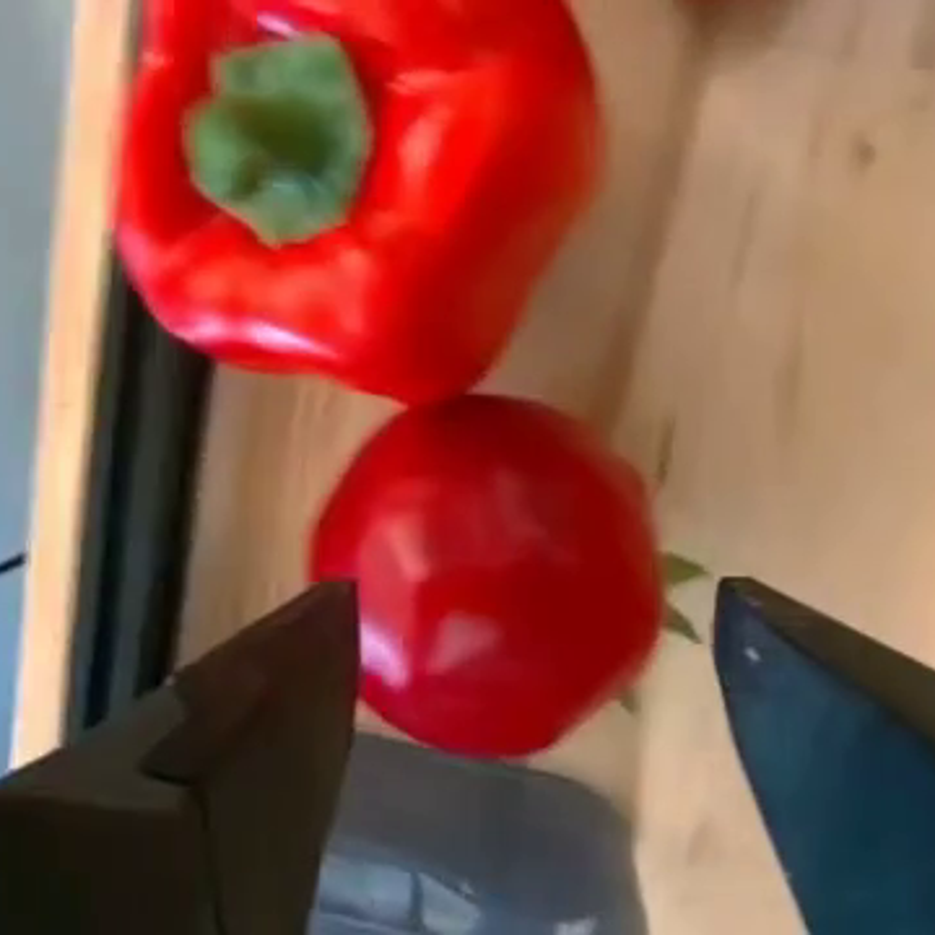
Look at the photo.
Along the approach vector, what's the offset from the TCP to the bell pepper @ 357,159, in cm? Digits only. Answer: 2.3
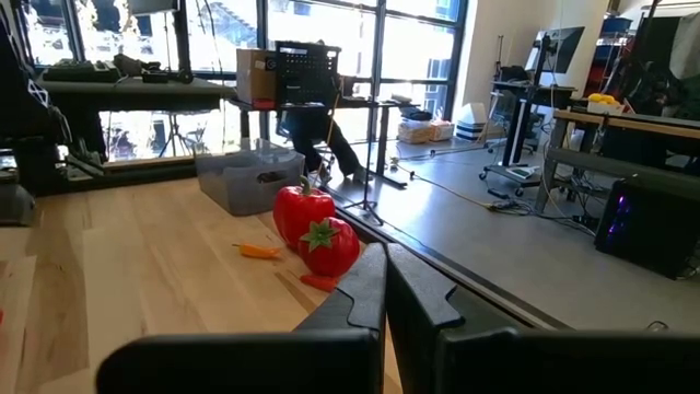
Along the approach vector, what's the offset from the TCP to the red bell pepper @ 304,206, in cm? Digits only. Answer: 32.1
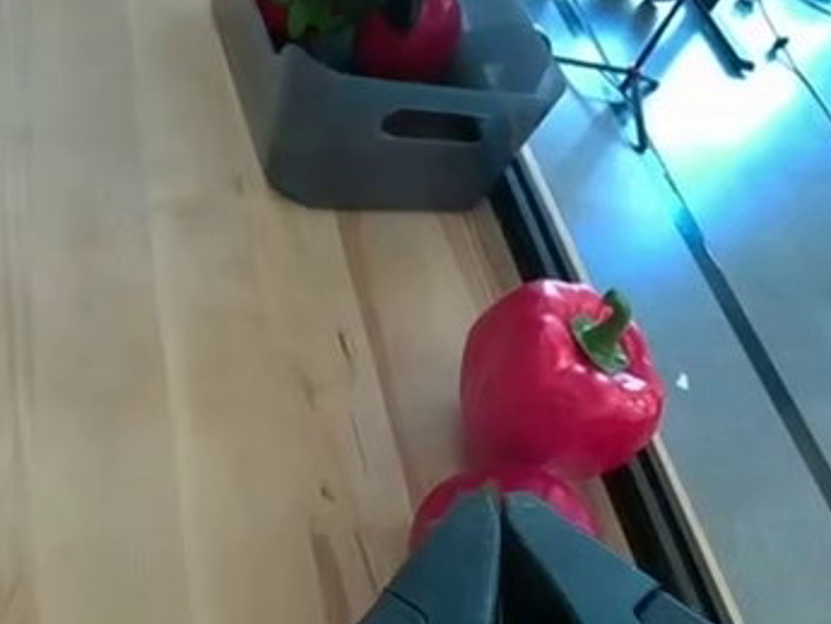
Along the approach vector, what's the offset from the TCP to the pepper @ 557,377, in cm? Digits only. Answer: 16.8
